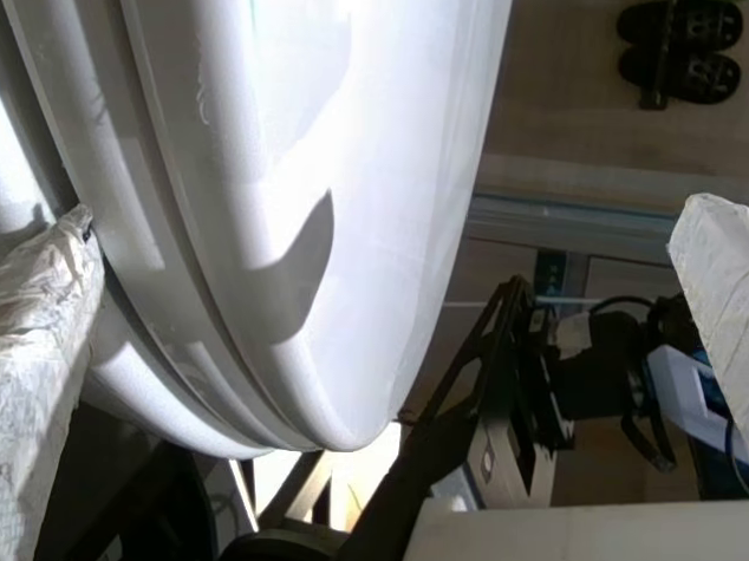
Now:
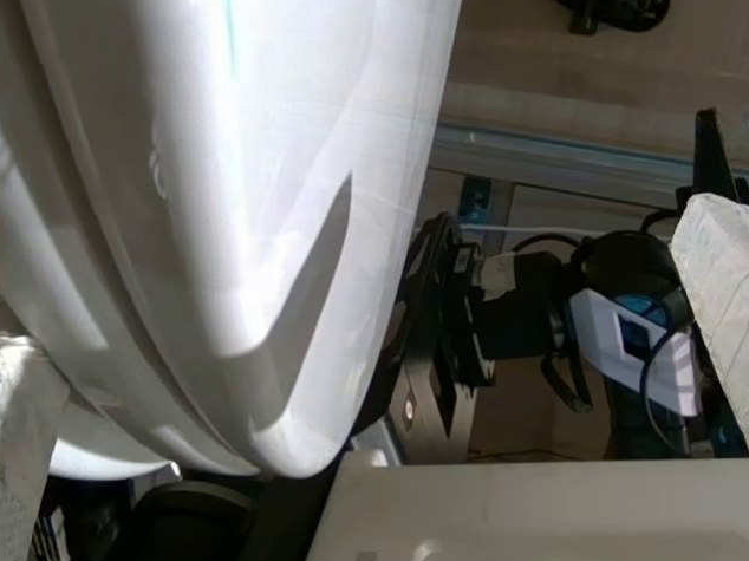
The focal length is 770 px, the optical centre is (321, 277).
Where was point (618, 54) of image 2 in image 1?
[691, 127]
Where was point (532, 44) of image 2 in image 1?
[602, 120]
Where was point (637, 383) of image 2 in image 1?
[722, 442]
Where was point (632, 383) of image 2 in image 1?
[717, 442]
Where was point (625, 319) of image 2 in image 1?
[705, 376]
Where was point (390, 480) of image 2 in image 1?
[470, 523]
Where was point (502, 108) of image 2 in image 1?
[574, 181]
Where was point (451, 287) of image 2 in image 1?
[527, 346]
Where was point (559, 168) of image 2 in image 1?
[635, 238]
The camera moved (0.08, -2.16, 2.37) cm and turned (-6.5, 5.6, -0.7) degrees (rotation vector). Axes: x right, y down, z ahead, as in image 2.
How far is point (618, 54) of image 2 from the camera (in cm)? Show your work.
Match in image 1: (691, 127)
Lens distortion: small
Corrected for the turn = (691, 127) rotated by (6.5, -5.6, 0.7) degrees = (613, 46)
Shift in y = 46 − 54 = -8 px, too small to triangulate
Estimated depth ≈ 147.8 cm
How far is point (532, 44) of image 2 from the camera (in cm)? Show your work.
Match in image 1: (602, 120)
Lens distortion: small
Corrected for the turn = (602, 120) rotated by (6.5, -5.6, 0.7) degrees = (529, 36)
Shift in y = 36 − 44 = -8 px, too small to triangulate
Estimated depth ≈ 151.8 cm
